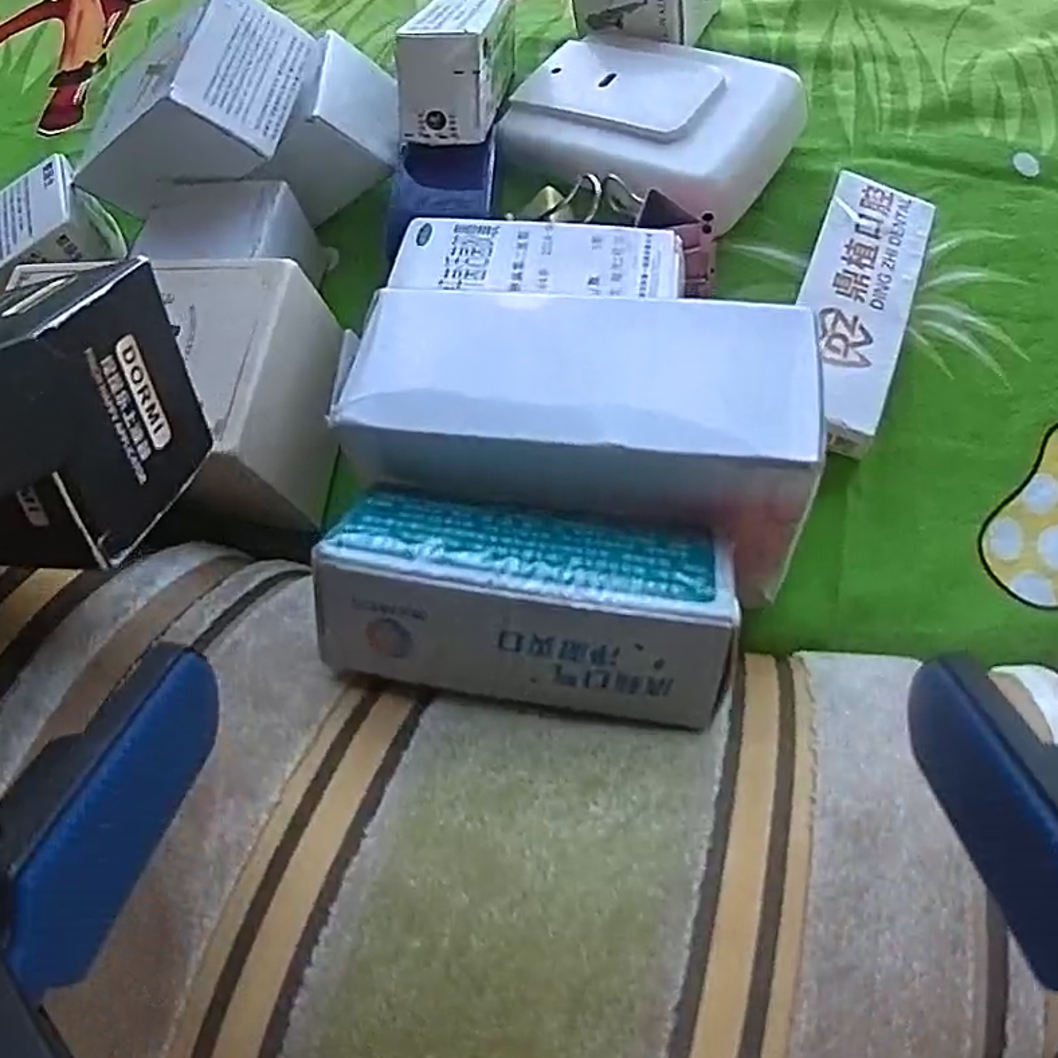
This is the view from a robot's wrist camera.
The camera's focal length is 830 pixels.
Side to side, the width of the teal-topped box located at (606, 618) is about 3.3 centimeters.
The longest side of the teal-topped box located at (606, 618) is approximately 7.0 centimeters.
In the real scene, the long white box located at (658, 412) and the teal-topped box located at (606, 618) are separated by 3.7 centimeters, point to point.
The range from the camera to the teal-topped box located at (606, 618) is 12.6 centimeters.
Ranking the long white box located at (658, 412) and the striped cushion by depth, the farther comes out as the long white box.
